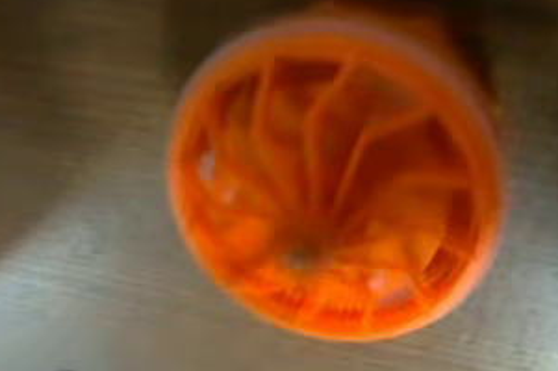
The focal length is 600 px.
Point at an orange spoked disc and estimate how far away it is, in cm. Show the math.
Pixel: (336, 162)
Edges: (169, 173), (501, 173)
Size in pixels = 501 − 169 = 332 px
Physical size ≈ 5.1 cm
Depth = focal length × physical size / size in pixels = 600 × 5.1 / 332 = 9.2 cm
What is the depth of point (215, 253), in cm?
9.9
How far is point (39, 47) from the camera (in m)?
0.117
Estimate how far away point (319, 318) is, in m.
0.100
